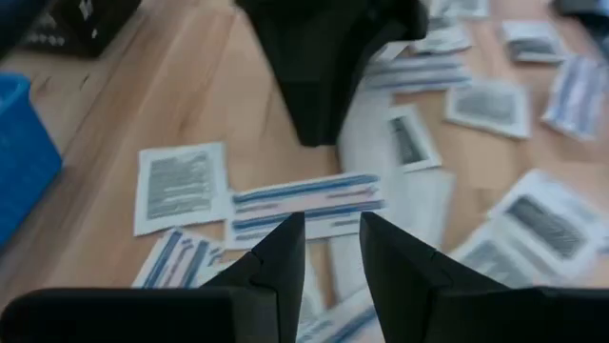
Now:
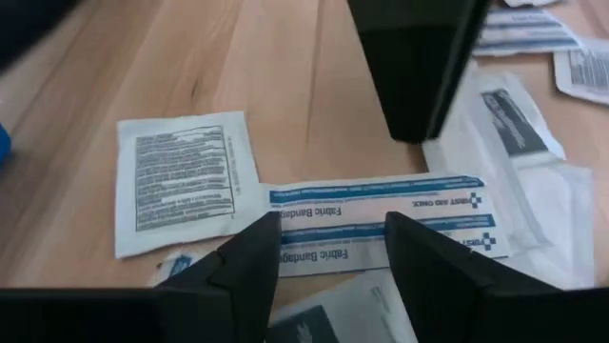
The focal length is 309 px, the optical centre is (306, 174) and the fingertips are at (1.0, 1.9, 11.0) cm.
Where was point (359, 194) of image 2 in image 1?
[292, 193]
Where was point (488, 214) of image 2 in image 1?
[377, 202]
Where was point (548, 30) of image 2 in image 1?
[449, 71]
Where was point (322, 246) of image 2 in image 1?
[264, 228]
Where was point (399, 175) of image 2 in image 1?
[319, 177]
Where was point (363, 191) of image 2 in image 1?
[294, 190]
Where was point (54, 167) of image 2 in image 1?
[89, 178]
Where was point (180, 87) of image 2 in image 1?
[173, 123]
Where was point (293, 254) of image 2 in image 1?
[245, 234]
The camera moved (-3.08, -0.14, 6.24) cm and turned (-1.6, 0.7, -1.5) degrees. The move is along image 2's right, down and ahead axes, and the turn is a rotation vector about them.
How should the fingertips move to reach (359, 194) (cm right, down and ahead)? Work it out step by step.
Match in image 1: (292, 193)
Lens distortion: small
Without the rotation = (292, 193) rotated by (1.6, -0.7, 1.5) degrees = (288, 184)
Disparity in x = 288 - 359 = -71 px
Pixels from centre = 288 - 306 = -18 px
Depth = (focal length × move right - pixels from centre × move ahead) / disparity = (309 × (-3.08) - (-18) × 6.24) / (-71) = (-951.72 - (-112.32)) / (-71) = -839.4 / (-71) = 11.8 cm
Right of the camera = (x - centre x) × depth / focal length = (359 - 306) × 11.8 / 309 = 2.0 cm
Down from the camera = (y - centre y) × depth / focal length = (194 - 174) × 11.8 / 309 = 0.8 cm
Offset = (right, down, depth) - fingertips = (2.0, 0.8, 11.8) - (1.0, 1.9, 11.0) = (1.0, -1.1, 0.8) cm
Between the fingers? maybe
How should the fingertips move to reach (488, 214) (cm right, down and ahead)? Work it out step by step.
Match in image 1: (377, 202)
Lens distortion: small
Without the rotation = (377, 202) rotated by (1.6, -0.7, 1.5) degrees = (372, 195)
Disparity in x = 372 - 488 = -116 px
Pixels from centre = 372 - 306 = 66 px
Depth = (focal length × move right - pixels from centre × move ahead) / disparity = (309 × (-3.08) - 66 × 6.24) / (-116) = (-951.72 - 411.84) / (-116) = -1363.56 / (-116) = 11.8 cm
Right of the camera = (x - centre x) × depth / focal length = (488 - 306) × 11.8 / 309 = 7.0 cm
Down from the camera = (y - centre y) × depth / focal length = (214 - 174) × 11.8 / 309 = 1.5 cm
Offset = (right, down, depth) - fingertips = (7.0, 1.5, 11.8) - (1.0, 1.9, 11.0) = (6.0, -0.4, 0.8) cm
Between the fingers? no
